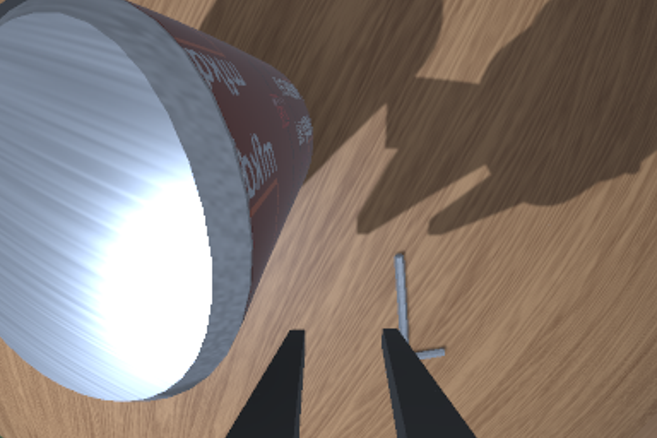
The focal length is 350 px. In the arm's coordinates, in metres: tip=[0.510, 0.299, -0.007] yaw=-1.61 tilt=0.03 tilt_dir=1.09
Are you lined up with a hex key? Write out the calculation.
Hex key: pixel (404, 308)
Spot straight below the gripper: (342, 266)
Offset right in the picture ≈ 0.030 m
Offset up in the picture ≈ -0.021 m
Picture right, in the arm's axes = (cos(yaw), sin(yaw)) = (cos(-1.61), sin(-1.61)) = (-0.039, -0.999)
Picture up, in the arm's axes = (-sin(yaw), cos(yaw)) = (0.999, -0.039)
Move = offset right * picture right + offset up * picture up = 0.030 * (-0.039, -0.999) + (-0.021) * (0.999, -0.039) = (-0.022, -0.029) m
New position = tip + move = (0.510, 0.299) + (-0.022, -0.029) = (0.488, 0.270) m
Length of the move = sqrt((-0.022)^2 + (-0.029)^2) = 0.036 m
Lined up (within 0.02 m)? 0.036 >= 0.02, so no
